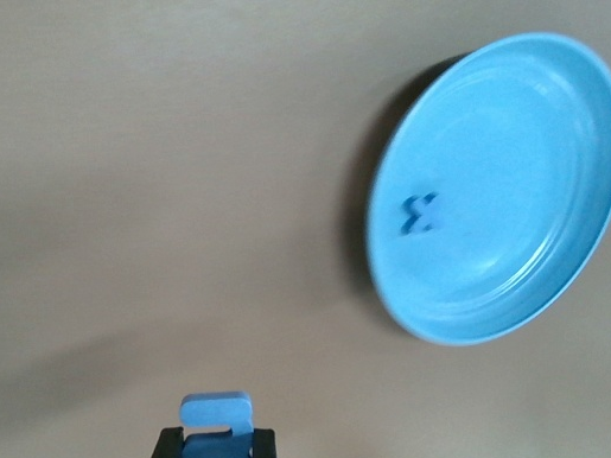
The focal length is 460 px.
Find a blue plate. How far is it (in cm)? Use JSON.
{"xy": [496, 186], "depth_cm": 31.2}
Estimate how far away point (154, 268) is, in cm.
26.4
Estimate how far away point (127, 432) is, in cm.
29.7
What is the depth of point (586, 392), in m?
0.43
